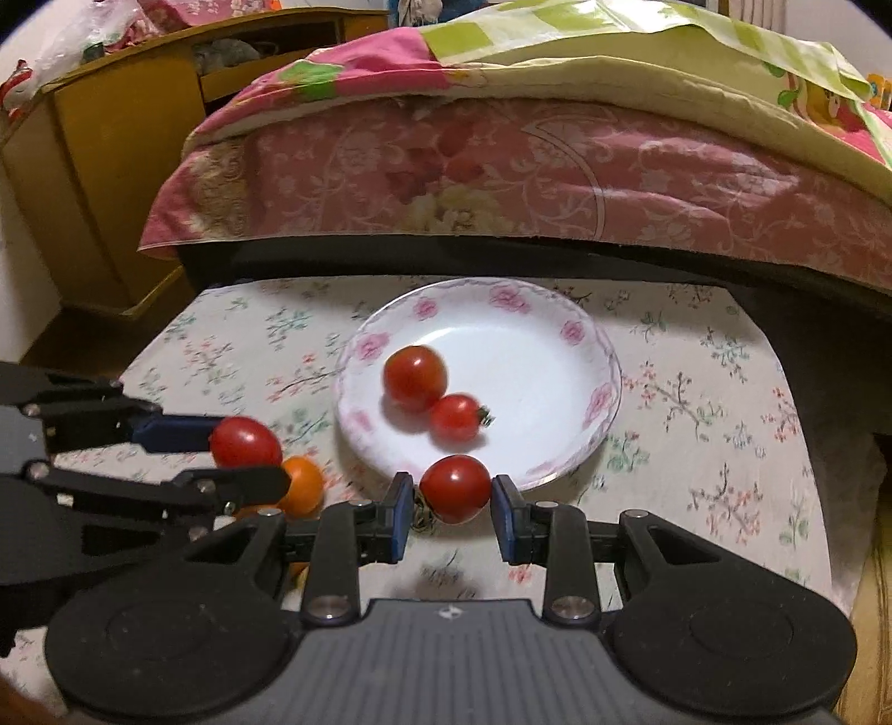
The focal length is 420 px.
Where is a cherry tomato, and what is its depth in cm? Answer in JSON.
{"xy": [416, 378], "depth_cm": 25.2}
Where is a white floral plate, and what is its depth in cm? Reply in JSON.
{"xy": [515, 346], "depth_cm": 30.3}
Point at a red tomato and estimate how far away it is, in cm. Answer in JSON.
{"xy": [453, 487], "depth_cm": 14.1}
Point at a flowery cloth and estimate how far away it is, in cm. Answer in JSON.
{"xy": [704, 444], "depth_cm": 24.0}
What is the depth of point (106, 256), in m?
0.56
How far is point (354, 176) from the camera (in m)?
0.32
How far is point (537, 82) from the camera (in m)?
0.24
